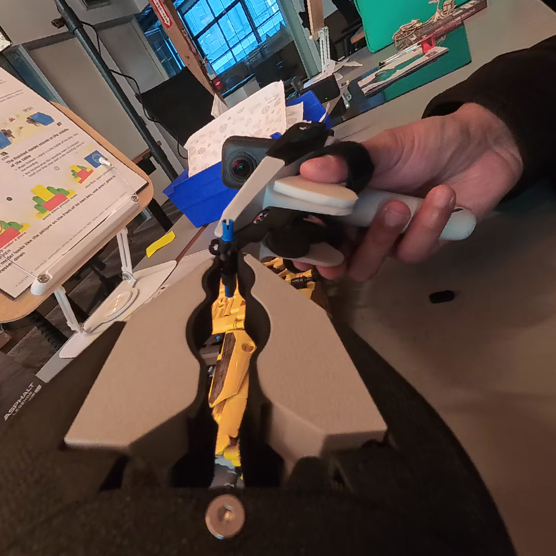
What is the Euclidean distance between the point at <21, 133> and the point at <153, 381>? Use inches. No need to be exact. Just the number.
22
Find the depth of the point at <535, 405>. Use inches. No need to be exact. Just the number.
7
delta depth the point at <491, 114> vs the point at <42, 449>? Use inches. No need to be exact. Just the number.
7
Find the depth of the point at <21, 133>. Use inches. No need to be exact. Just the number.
17
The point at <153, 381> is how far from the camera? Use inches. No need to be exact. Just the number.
3
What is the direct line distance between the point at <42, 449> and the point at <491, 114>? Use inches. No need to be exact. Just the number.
11
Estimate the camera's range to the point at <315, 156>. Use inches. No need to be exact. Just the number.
8
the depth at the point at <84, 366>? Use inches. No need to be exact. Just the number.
3
